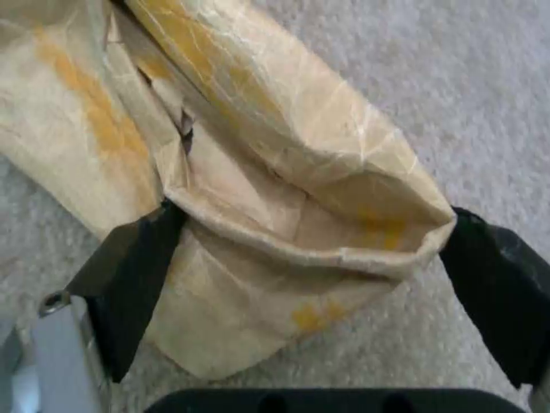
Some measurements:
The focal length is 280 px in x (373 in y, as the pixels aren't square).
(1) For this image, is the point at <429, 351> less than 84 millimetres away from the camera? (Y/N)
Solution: N
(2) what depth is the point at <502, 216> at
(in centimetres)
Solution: 17.7 centimetres
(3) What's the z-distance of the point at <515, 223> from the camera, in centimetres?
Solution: 17.9 centimetres
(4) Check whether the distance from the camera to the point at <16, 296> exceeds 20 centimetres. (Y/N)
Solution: N
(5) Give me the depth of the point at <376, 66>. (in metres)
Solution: 0.171 metres
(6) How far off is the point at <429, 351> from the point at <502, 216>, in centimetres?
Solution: 9.3 centimetres
